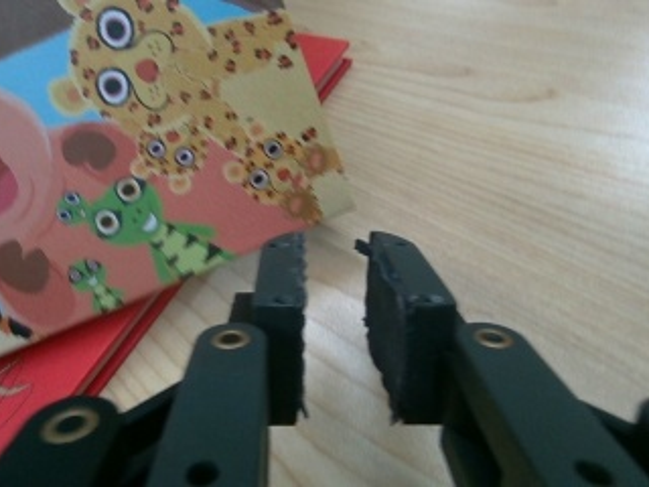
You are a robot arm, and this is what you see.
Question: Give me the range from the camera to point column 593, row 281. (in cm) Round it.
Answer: 13 cm

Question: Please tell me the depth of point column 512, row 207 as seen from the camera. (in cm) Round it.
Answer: 15 cm

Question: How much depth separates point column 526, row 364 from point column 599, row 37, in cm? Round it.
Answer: 12 cm

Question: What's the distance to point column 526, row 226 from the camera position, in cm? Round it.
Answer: 14 cm

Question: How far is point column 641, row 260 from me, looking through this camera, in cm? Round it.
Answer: 13 cm

